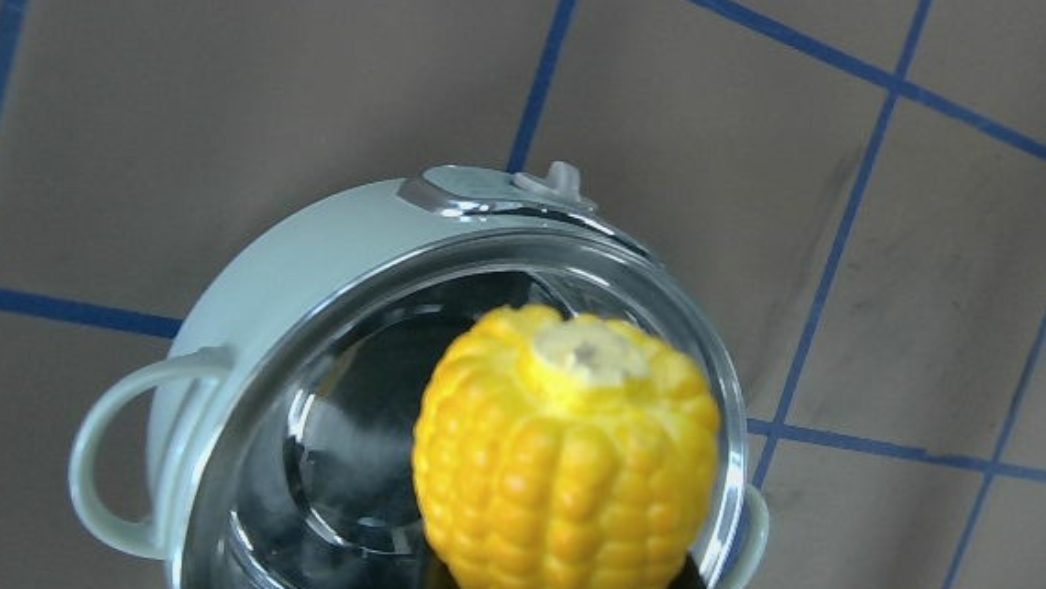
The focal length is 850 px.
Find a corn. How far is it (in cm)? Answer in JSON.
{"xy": [567, 433], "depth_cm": 11.9}
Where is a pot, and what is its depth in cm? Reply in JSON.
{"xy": [435, 241], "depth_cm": 30.6}
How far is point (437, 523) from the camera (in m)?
0.129
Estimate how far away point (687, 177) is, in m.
0.494
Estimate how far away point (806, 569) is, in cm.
60.4
